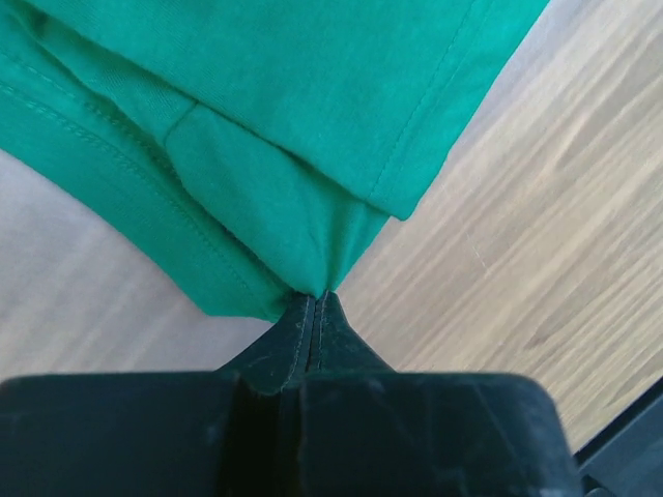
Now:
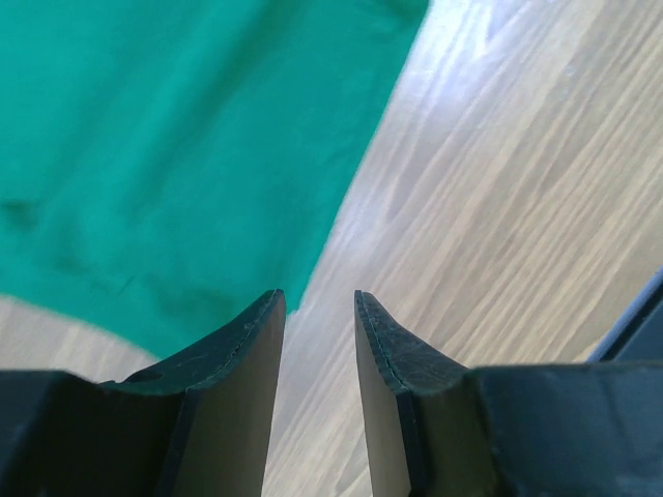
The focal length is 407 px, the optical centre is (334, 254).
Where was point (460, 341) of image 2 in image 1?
[564, 336]
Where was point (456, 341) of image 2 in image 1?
[560, 336]
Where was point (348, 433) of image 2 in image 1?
hidden
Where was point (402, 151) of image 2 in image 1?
[607, 80]
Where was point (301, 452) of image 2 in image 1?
hidden
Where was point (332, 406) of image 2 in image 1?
hidden
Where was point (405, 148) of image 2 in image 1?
[611, 77]
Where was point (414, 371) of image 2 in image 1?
on the gripper
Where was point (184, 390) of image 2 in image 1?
on the gripper
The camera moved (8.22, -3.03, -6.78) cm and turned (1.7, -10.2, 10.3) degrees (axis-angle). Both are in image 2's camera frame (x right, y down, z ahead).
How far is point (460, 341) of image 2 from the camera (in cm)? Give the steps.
Same point in image 1: (564, 336)
Lens distortion: small
Corrected for the turn = (564, 336) rotated by (-1.7, 10.2, -10.3) degrees = (687, 305)
Disparity in x = 687 - 460 = 227 px
Pixels from centre = 687 - 334 = 353 px
Depth = (focal length * move right - pixels from centre * move ahead) / disparity = (407 * 8.22 - 353 * (-6.78)) / 227 = (3345.54 - (-2393.34)) / 227 = 5738.88 / 227 = 25.3 cm
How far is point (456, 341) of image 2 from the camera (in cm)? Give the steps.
Same point in image 1: (560, 336)
Lens distortion: small
Corrected for the turn = (560, 336) rotated by (-1.7, 10.2, -10.3) degrees = (682, 306)
Disparity in x = 682 - 456 = 226 px
Pixels from centre = 682 - 334 = 348 px
Depth = (focal length * move right - pixels from centre * move ahead) / disparity = (407 * 8.22 - 348 * (-6.78)) / 226 = (3345.54 - (-2359.44)) / 226 = 5704.98 / 226 = 25.2 cm
